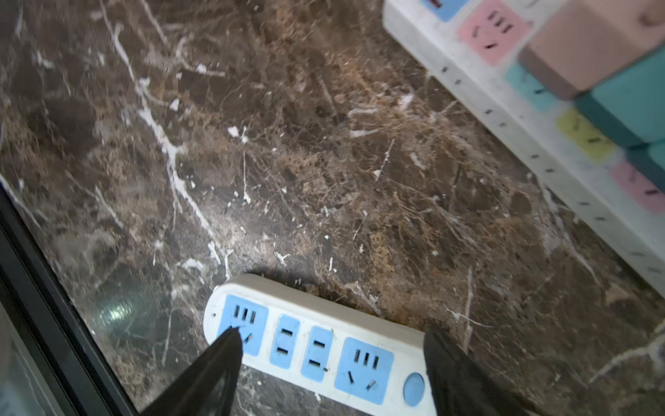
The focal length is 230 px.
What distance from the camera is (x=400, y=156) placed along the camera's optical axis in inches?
7.33

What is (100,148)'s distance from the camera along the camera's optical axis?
0.222 m

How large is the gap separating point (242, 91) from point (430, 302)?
0.743 feet

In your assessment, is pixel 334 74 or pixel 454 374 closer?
pixel 454 374

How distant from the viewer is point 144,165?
21.5 cm

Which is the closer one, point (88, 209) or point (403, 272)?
point (403, 272)

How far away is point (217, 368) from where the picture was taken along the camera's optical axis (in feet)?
0.249

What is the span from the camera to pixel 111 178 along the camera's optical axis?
0.219 meters

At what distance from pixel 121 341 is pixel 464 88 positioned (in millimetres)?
350

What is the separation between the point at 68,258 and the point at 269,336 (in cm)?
22.1

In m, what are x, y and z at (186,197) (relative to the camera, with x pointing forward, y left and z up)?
(0.208, 0.130, 0.007)

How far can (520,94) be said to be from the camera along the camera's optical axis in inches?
5.86

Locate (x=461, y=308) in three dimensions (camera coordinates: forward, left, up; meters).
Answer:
(0.176, -0.098, -0.073)

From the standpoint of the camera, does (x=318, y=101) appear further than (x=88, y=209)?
No

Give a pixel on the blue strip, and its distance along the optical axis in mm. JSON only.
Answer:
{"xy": [326, 351], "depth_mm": 160}

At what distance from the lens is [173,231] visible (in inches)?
8.21

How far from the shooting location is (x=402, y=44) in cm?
18.9

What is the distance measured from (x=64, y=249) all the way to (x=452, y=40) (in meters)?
0.373
